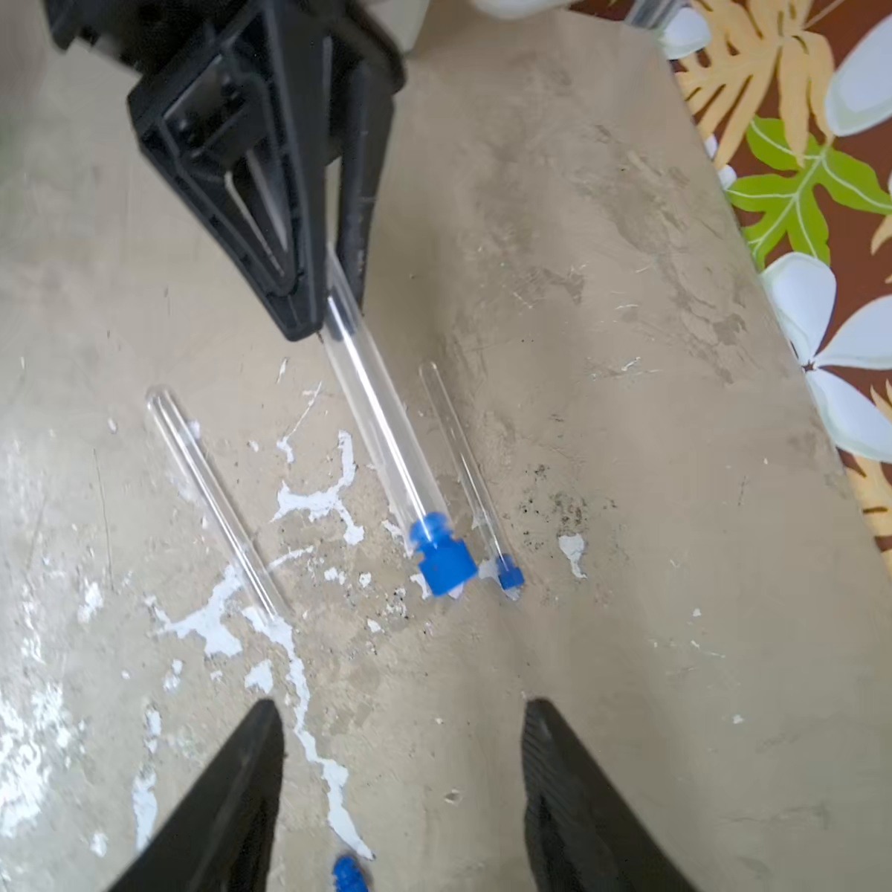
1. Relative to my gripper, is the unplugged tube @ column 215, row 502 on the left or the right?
left
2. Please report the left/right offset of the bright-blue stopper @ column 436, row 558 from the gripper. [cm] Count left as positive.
-1
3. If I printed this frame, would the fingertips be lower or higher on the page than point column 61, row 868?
higher
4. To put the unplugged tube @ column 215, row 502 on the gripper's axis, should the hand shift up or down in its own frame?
down
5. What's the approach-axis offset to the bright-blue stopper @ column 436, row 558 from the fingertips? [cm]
5
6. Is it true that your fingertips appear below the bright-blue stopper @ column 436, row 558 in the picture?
yes
